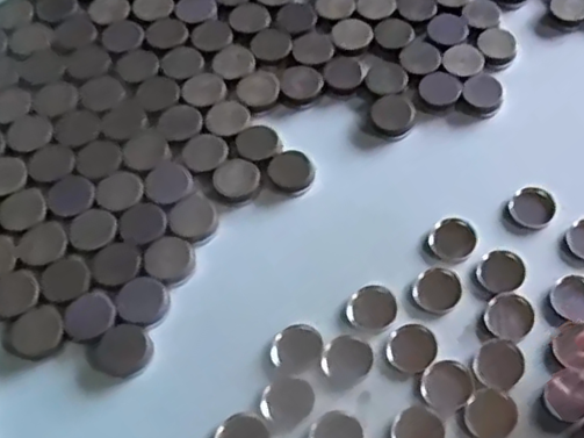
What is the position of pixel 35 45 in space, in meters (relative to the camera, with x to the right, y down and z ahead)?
(-0.199, -0.137, 0.641)

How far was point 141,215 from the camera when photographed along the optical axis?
55.0 cm

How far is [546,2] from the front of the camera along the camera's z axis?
1.972 ft

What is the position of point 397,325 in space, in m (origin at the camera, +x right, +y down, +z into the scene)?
(0.074, 0.074, 0.485)

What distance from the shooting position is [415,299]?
49.2 cm

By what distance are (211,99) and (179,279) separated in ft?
0.504

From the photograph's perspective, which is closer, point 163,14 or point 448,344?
point 448,344

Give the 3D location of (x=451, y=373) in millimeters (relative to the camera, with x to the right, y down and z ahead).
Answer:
(107, 104, 460)

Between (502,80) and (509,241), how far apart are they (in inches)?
5.76

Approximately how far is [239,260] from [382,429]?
15.8 cm

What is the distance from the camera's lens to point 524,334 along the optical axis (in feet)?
1.518

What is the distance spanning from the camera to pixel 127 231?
21.43 inches

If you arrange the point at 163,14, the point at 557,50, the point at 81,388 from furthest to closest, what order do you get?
1. the point at 163,14
2. the point at 557,50
3. the point at 81,388

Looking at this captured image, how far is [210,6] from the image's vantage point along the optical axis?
2.106 feet

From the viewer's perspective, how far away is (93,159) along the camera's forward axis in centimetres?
57.9

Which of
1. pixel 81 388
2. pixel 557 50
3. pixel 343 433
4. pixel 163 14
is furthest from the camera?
pixel 163 14

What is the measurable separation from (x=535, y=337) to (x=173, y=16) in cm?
40.3

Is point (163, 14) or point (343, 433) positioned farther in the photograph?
point (163, 14)

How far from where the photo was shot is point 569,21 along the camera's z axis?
0.592m

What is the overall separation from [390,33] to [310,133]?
0.115 meters

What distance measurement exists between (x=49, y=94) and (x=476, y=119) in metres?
0.336

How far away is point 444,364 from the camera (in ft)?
1.520
